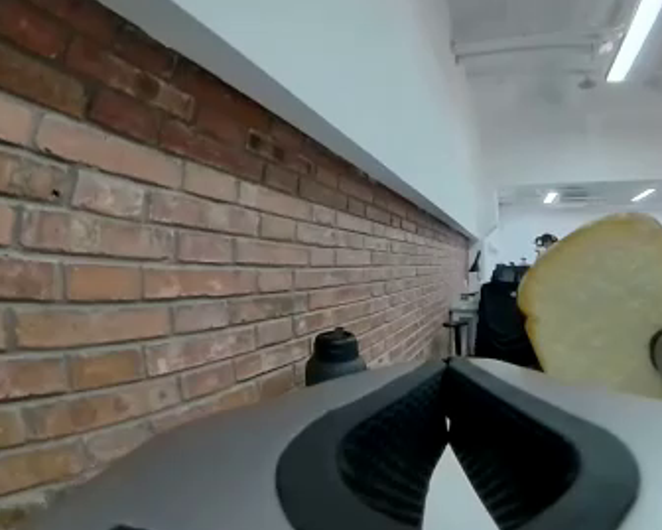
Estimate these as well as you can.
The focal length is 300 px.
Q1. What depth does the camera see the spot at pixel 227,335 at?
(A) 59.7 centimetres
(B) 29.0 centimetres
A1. A

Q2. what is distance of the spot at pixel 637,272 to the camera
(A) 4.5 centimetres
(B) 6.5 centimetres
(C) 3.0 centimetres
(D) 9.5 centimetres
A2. D

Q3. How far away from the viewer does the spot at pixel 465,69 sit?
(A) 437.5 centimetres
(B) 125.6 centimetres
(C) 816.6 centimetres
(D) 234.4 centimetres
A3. D

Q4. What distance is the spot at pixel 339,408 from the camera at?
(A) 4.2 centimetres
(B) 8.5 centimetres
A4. B

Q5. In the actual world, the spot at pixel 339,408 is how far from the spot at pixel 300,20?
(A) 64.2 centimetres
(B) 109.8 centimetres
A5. A

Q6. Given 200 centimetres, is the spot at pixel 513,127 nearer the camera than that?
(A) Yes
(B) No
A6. B

